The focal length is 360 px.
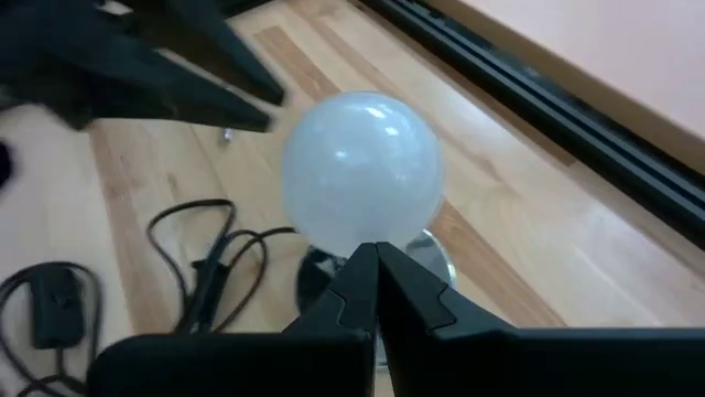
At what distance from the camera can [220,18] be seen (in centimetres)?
12.6

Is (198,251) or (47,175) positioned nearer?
(198,251)

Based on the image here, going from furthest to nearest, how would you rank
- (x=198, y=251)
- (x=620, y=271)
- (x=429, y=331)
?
(x=198, y=251) > (x=620, y=271) > (x=429, y=331)

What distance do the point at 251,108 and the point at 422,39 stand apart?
29.6cm

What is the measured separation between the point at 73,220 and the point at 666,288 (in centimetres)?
42.9

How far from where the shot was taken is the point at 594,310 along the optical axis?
0.212m

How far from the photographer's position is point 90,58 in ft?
0.354

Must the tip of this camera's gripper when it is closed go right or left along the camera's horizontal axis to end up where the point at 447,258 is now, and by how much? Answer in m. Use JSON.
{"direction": "right", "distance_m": 0.053}

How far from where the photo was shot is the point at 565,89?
0.331 meters

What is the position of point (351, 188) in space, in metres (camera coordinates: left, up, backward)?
(0.000, 0.003, -0.109)

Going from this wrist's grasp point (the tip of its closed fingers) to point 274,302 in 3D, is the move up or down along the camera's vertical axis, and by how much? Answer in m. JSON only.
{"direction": "down", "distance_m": 0.050}

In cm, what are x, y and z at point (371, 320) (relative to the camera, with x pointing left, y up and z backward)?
(-0.4, -2.1, -6.3)

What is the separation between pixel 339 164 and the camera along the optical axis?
0.109m

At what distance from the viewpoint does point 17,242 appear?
287 mm

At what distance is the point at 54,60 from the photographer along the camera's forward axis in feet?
0.352

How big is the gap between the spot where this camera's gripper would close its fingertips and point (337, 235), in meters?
0.017

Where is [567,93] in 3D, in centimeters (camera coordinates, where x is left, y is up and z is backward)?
(-20.0, 9.6, -32.9)

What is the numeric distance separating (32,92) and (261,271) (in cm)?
16.5

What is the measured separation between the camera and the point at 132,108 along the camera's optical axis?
0.133m

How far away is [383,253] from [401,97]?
0.863ft

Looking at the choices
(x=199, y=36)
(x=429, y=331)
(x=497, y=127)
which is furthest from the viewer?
(x=497, y=127)

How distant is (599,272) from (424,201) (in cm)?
17.8

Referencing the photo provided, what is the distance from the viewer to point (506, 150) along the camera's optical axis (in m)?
0.285

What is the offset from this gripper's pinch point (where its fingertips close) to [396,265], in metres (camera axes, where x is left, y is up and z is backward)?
(0.000, 0.002, 0.021)

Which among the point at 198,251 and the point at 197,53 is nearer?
the point at 197,53

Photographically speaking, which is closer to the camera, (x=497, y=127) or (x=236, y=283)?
(x=236, y=283)

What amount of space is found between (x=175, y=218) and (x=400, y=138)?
234 millimetres
